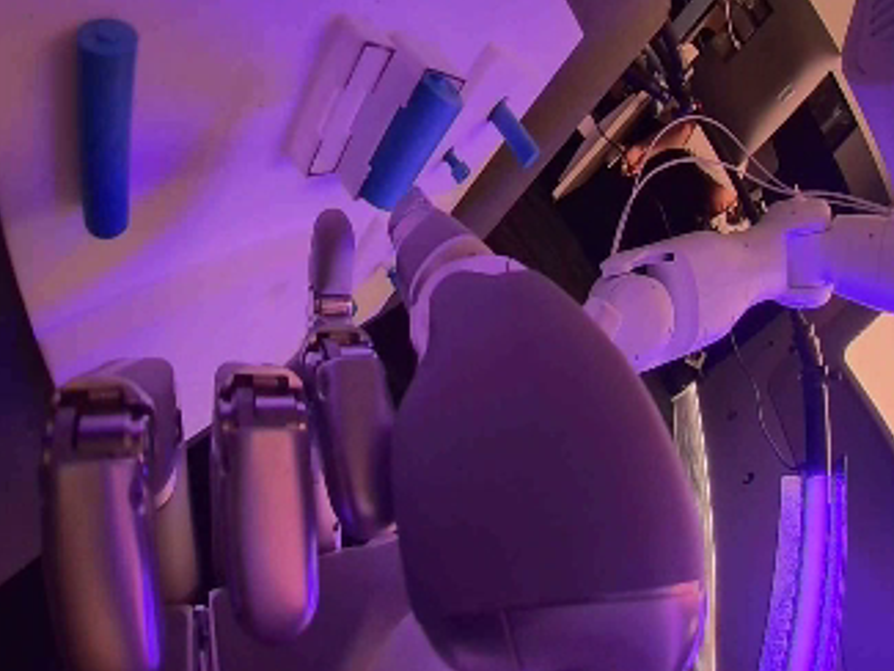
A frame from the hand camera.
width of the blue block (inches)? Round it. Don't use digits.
one inch
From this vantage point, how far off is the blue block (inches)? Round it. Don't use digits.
six inches
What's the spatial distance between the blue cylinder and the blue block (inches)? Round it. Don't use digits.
five inches
